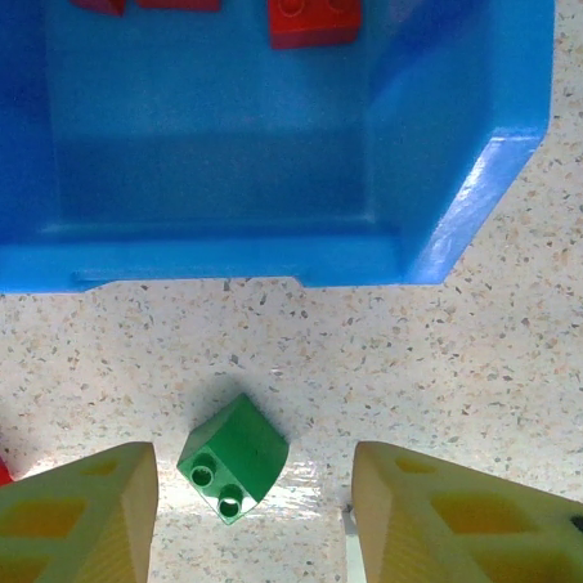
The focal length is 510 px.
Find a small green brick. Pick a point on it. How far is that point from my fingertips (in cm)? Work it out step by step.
Where the fingertips would meet: at (253, 467), depth: about 9.3 cm
Small green brick: at (234, 456), depth: about 19.4 cm
Forward = object depth - fingertip depth = 19.4 - 9.3 = 10.1 cm
Right of the fingertips: about -0.6 cm
Down from the fingertips: about 3.3 cm
Total distance = sqrt(forward^2 + right^2 + down^2) = sqrt(10.1^2 + (-0.6)^2 + 3.3^2) = 10.6 cm
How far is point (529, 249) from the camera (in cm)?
20.0
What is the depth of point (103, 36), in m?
0.197
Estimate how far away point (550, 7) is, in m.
0.086
